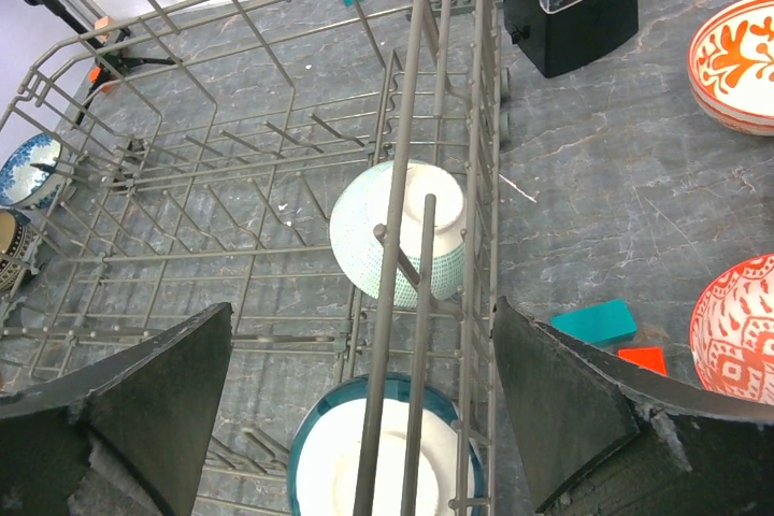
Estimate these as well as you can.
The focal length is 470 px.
Operator: Robot, is the red-lattice bowl @ [762, 323] under 7.3 inches from your finger tips?
Robot: Nope.
